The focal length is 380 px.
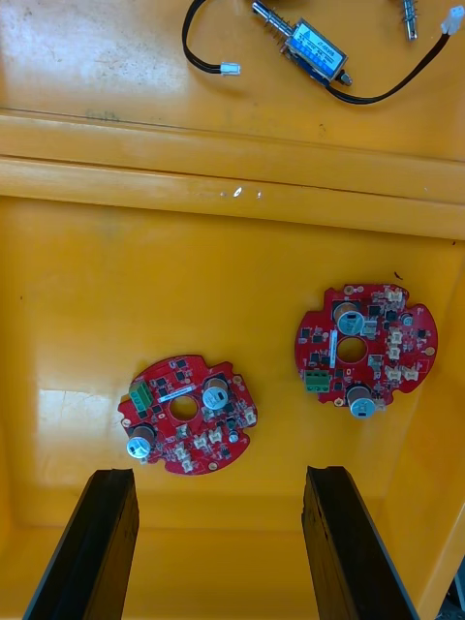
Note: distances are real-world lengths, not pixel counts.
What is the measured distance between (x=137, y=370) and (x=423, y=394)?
0.204 m

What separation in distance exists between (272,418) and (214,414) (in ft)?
0.155

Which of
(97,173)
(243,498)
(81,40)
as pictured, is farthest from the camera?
(243,498)

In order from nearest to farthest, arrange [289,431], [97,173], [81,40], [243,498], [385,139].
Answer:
[97,173]
[81,40]
[385,139]
[289,431]
[243,498]

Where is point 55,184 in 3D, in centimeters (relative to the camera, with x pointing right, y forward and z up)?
(-6.8, 15.3, 4.7)

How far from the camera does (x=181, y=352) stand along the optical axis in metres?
0.254

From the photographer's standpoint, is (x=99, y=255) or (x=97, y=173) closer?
(x=97, y=173)

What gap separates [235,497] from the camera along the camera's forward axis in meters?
0.304

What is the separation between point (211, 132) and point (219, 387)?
151mm

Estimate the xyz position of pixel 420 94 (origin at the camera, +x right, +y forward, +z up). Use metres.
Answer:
(0.108, 0.205, 0.112)

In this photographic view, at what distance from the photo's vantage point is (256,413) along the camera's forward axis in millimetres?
259

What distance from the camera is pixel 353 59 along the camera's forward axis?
198mm

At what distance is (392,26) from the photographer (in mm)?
193

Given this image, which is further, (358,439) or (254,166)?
(358,439)

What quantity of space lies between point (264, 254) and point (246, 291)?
0.026m

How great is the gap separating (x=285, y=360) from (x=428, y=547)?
16.3 cm

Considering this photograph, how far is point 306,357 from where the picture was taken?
0.256 meters

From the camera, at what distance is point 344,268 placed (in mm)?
238

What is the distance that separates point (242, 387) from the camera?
0.257 m

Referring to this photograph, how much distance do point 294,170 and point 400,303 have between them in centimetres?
12.6

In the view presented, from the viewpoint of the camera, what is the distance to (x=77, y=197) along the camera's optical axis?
0.511 feet

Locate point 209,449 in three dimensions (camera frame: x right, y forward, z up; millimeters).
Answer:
(-9, 265, -104)
